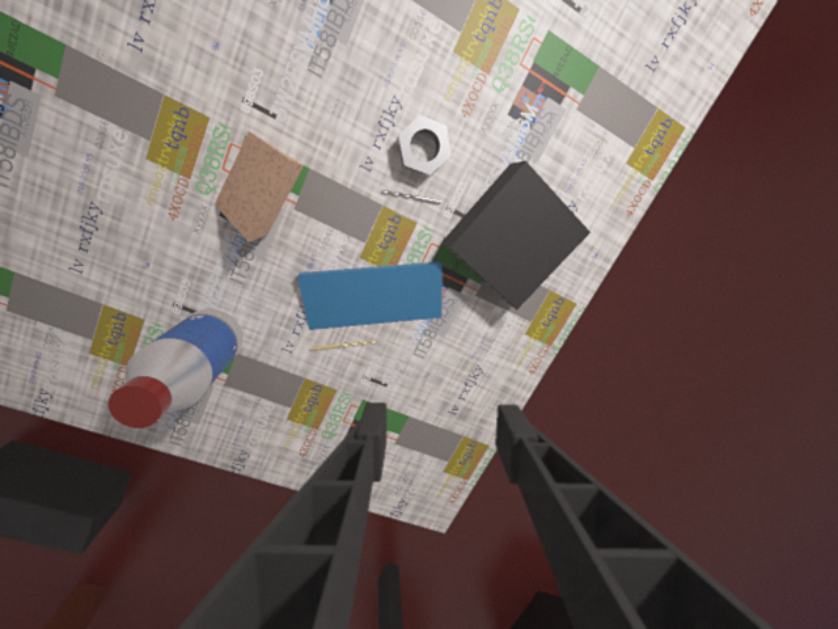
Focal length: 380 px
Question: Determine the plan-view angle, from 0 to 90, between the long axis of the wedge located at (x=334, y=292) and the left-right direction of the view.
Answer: about 3°

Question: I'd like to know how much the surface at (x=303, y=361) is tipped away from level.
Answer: about 0°

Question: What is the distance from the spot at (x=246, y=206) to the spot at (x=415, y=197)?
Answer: about 135mm

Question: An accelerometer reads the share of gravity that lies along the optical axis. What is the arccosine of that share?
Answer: about 19°

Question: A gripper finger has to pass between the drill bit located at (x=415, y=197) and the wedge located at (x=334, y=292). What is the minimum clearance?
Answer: about 51mm

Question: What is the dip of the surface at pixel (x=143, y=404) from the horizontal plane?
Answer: about 0°

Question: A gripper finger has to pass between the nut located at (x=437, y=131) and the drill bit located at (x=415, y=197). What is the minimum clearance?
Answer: about 17mm

